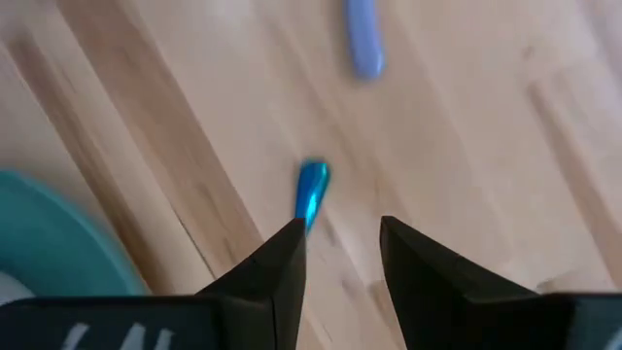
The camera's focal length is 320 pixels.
Along the gripper's own axes, the teal plate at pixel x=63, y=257 is offset from the fingertips by 6.8 inches left, 2.5 inches down and 2.9 inches forward.
Compared with the fingertips, the blue-purple handle at pixel x=363, y=32 sits off to the side by 0.6 inches right.
The approach-axis offset between the TCP and the blue-purple handle at pixel x=363, y=32 is 3.8 inches.
